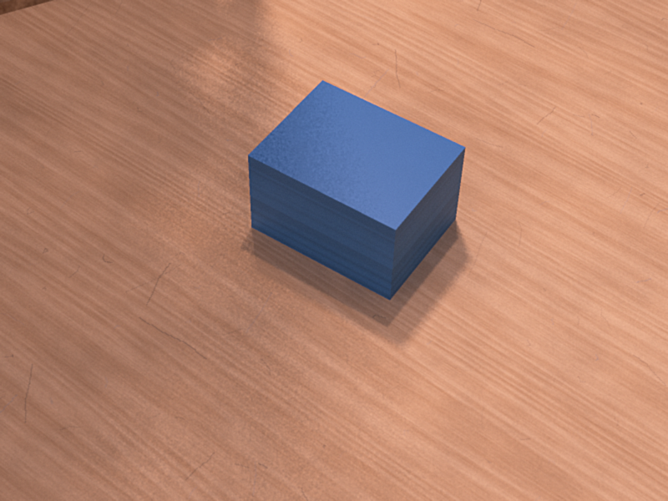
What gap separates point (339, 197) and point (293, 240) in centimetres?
3.5

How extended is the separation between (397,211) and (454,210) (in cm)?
4.5

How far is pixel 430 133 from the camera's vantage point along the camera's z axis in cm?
42.4

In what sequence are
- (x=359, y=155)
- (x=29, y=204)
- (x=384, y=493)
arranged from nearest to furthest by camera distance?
(x=384, y=493)
(x=359, y=155)
(x=29, y=204)

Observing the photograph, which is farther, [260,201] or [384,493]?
[260,201]

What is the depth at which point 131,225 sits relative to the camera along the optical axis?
444mm

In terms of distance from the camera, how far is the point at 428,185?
0.409 meters

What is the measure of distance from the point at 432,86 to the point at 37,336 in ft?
0.587

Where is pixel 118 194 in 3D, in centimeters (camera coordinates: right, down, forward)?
(-7.6, -2.0, 45.3)

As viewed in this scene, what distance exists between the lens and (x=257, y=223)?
1.444 ft

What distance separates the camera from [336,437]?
391 millimetres

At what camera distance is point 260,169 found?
1.371 feet

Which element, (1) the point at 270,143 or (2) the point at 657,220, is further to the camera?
(2) the point at 657,220

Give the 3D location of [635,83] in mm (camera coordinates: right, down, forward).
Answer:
(116, -64, 494)

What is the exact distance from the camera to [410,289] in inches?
16.85

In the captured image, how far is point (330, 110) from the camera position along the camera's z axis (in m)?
0.431

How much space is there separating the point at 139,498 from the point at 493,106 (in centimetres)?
20.4
